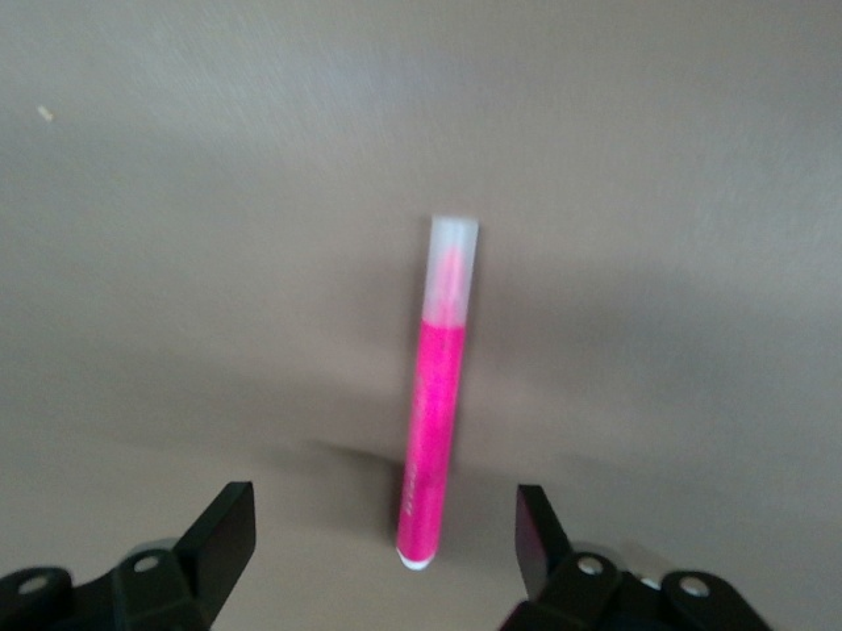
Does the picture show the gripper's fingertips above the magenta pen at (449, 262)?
No.
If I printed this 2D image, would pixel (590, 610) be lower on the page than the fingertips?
Yes.
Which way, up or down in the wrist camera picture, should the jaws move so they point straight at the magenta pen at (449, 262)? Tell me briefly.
Move up in the image.
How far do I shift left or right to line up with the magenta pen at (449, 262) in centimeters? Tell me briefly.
1.9 centimetres right to line up with the magenta pen at (449, 262).
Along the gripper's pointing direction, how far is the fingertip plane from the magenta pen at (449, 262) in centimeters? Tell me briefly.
1.8 centimetres in the pointing direction.
